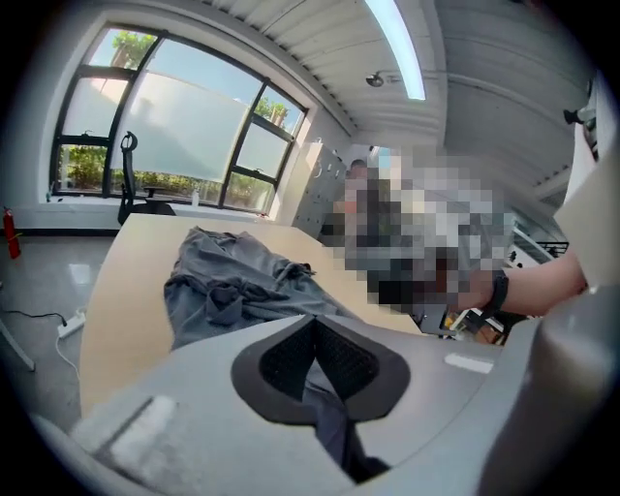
- What's the distance from my viewpoint to the garment located at 232,281 in inches? Digits only.
= 10.3
- What's the depth to the point at 253,274 in inches? Digits only.
= 14.4
- How far does the camera sit from the point at 297,297 in inches? Digits only.
= 14.0
- For the log: distance between the point at 297,297 and the garment located at 232,281 in inches? Digits only.
= 6.5
- Where along the depth axis is the point at 185,187, counting from the camera in inches? Digits only.
= 62.2
- How do the point at 348,278 and the point at 228,210 compare, which is closer to the camera?
= point at 348,278
- Where along the depth axis is the point at 205,215, counting from the camera in inches? Digits only.
= 65.7
